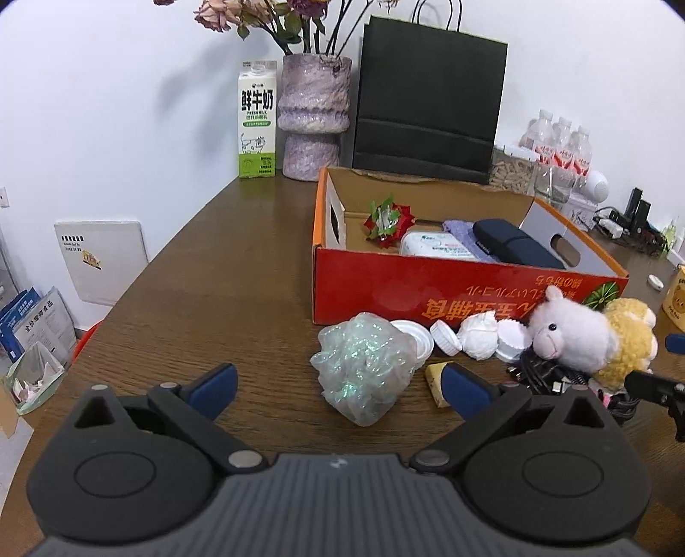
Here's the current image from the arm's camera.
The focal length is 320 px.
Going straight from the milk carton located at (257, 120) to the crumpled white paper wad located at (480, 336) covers fifty-three centimetres.
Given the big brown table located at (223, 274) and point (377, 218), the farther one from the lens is point (377, 218).
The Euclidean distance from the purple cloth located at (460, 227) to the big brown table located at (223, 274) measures thirty-two centimetres.
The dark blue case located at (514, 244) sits thirty-five centimetres from the camera.
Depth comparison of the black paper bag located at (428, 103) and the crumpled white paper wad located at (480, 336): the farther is the black paper bag.
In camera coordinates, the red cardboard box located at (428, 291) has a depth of twenty-four centimetres.
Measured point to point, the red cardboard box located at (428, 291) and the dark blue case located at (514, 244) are nineteen centimetres apart.
